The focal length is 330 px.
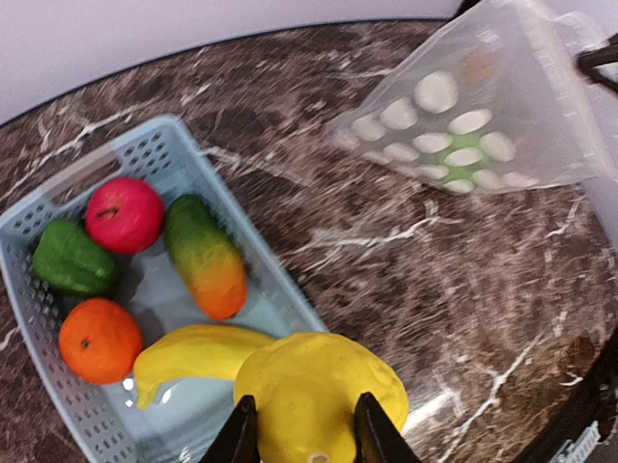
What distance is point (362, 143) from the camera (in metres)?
0.32

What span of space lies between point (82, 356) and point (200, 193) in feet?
0.62

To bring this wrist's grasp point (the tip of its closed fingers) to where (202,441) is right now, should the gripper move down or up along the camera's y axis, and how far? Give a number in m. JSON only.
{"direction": "down", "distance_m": 0.140}

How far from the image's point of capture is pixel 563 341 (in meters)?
0.35

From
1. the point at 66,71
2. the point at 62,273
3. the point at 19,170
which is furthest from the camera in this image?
the point at 66,71

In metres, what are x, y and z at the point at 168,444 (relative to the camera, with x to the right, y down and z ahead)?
(-0.124, 0.198, 0.250)

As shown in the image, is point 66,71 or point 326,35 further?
point 326,35

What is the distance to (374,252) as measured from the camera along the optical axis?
356 mm

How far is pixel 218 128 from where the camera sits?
38.2 cm

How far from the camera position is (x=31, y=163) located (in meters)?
0.33

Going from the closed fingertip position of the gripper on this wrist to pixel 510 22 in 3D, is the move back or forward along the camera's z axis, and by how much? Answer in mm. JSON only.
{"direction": "forward", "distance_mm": 32}

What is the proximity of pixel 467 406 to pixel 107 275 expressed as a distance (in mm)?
396

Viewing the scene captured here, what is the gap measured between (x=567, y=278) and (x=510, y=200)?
15.8 cm

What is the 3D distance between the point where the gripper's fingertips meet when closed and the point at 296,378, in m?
0.01

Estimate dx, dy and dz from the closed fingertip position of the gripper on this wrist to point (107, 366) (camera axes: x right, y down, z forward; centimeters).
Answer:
(-15.5, 5.1, 12.4)

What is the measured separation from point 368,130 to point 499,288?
10.42 inches

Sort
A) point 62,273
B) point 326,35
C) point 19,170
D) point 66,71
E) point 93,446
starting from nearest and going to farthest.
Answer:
point 93,446 < point 62,273 < point 19,170 < point 66,71 < point 326,35

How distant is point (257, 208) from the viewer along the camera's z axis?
0.35 m

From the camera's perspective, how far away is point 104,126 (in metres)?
0.36

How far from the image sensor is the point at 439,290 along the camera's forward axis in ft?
1.15

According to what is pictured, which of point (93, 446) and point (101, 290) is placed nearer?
point (93, 446)

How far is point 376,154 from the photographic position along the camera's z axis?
0.33m

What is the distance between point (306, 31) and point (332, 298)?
42.9cm

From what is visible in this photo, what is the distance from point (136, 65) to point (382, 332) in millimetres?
488

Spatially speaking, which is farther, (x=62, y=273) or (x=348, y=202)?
(x=348, y=202)

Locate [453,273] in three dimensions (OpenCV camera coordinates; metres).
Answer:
(0.181, 0.048, 0.363)

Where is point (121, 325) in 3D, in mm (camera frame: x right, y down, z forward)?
(-146, 75, 235)
